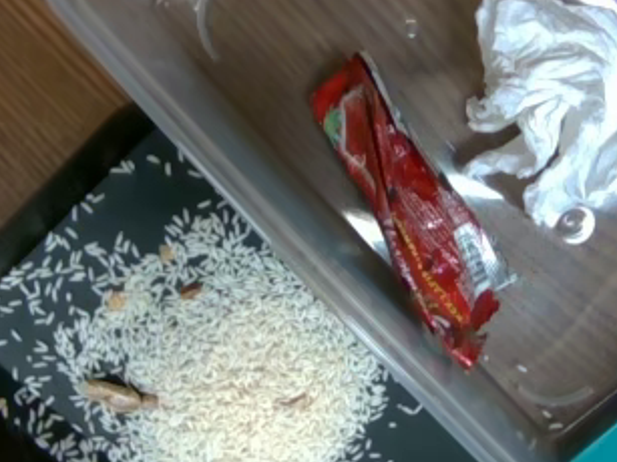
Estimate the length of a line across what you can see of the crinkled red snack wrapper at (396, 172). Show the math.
Physical size ≈ 13.5 cm
Edges: (339, 71), (484, 328)
Apparent size = √((484 − 339)² + (328 − 71)²) = 295 px
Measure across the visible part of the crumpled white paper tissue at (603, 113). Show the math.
Physical size ≈ 8.3 cm
Edges: (595, 208), (613, 10)
Apparent size = √((613 − 595)² + (208 − 10)²) = 199 px
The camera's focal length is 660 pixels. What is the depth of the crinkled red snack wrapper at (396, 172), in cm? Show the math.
Distance = focal length × physical size / apparent size = 660 × 13.5 / 295 = 30.2 cm
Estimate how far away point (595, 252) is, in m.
0.319
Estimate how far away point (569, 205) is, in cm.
28.1
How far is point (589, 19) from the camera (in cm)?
25.6
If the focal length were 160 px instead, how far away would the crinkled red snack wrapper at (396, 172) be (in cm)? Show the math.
Distance = focal length × physical size / apparent size = 160 × 13.5 / 295 = 7.3 cm
